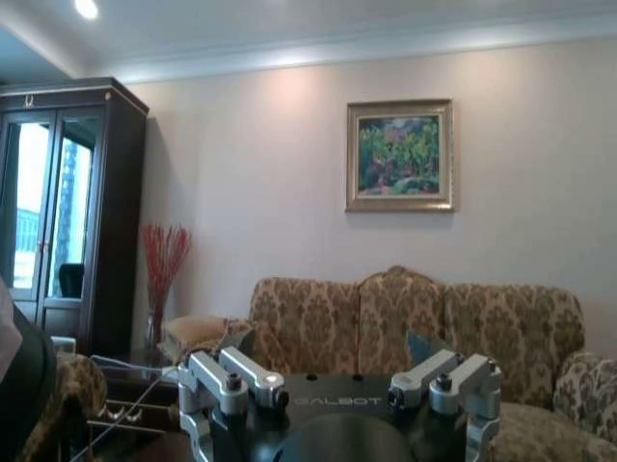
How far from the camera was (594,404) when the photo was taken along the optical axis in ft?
4.631

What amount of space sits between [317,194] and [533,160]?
155.3 centimetres

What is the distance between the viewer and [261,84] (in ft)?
8.636

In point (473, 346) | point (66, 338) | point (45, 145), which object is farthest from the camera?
point (45, 145)

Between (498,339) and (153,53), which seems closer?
(498,339)

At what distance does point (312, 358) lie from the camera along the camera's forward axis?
6.340ft

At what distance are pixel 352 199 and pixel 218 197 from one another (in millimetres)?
1098

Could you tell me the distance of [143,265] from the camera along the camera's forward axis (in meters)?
2.633

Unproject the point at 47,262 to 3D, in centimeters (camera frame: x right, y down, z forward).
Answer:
(-198.0, 14.3, 232.5)

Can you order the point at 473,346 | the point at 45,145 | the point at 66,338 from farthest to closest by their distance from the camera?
the point at 45,145, the point at 66,338, the point at 473,346

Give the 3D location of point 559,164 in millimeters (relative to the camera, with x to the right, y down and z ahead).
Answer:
(1732, -382, 2163)

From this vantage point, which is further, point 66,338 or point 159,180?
point 159,180

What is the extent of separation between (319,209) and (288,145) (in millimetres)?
473

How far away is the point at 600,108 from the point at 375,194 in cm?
159.2

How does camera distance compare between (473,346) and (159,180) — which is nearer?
(473,346)

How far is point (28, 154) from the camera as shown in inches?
98.99

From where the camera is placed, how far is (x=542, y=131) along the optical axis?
2203 millimetres

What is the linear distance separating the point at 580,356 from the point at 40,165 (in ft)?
12.475

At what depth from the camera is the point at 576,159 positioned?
7.046 feet

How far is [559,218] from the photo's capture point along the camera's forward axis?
2.126 m

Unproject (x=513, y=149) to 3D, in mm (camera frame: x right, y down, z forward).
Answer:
(1447, -470, 2225)

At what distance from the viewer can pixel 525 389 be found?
1.689m

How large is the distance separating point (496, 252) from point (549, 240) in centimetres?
34.0
